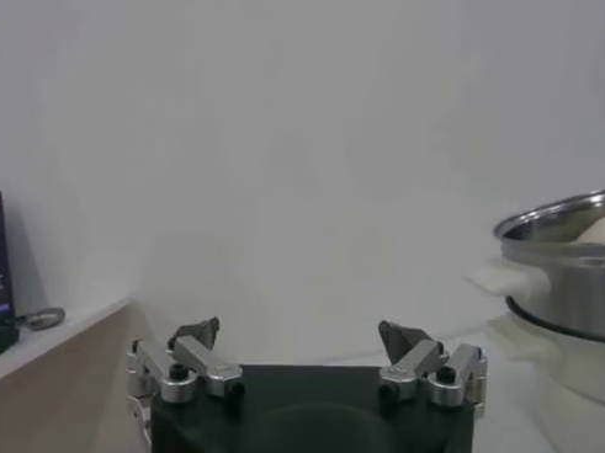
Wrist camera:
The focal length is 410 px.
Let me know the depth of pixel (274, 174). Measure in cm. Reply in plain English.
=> From the lens, pixel (274, 174) is about 73.4 cm away.
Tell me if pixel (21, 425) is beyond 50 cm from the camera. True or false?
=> true
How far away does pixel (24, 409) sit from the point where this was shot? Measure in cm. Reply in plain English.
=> The distance between the camera and pixel (24, 409) comes out to 85.5 cm.
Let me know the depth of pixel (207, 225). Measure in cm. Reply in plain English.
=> The estimated depth of pixel (207, 225) from the camera is 76.0 cm.
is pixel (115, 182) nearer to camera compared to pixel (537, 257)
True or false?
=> false
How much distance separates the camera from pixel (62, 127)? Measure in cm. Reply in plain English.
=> From the lens, pixel (62, 127) is about 78.0 cm away.
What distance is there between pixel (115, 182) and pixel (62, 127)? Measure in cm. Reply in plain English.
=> Measured point to point, pixel (115, 182) and pixel (62, 127) are 15.7 cm apart.
